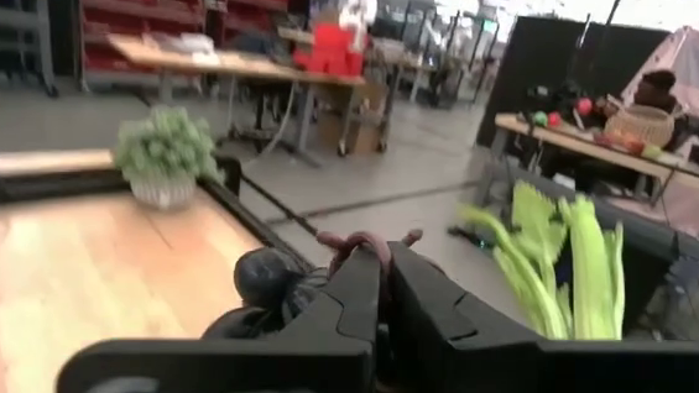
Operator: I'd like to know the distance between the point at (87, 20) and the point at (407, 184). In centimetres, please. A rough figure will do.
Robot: 301 centimetres.
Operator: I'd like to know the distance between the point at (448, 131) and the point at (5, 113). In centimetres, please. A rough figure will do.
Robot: 443 centimetres.
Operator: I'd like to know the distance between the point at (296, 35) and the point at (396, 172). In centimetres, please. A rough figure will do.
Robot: 150 centimetres.
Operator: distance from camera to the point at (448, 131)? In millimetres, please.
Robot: 5149 millimetres.
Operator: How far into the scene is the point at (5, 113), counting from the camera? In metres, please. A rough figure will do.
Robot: 2.72 metres.
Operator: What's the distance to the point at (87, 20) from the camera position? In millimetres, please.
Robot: 3244 millimetres.
